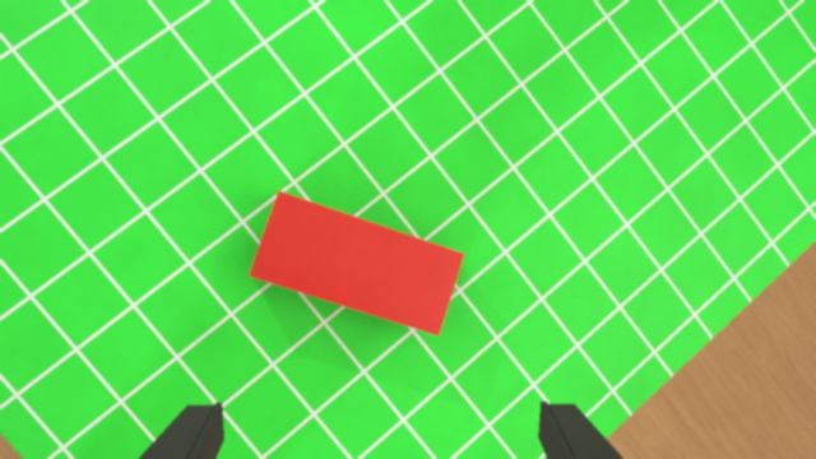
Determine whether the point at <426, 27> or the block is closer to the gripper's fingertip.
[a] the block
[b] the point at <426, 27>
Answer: [a] the block
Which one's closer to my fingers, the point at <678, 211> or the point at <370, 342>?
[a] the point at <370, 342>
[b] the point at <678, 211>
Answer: [a] the point at <370, 342>
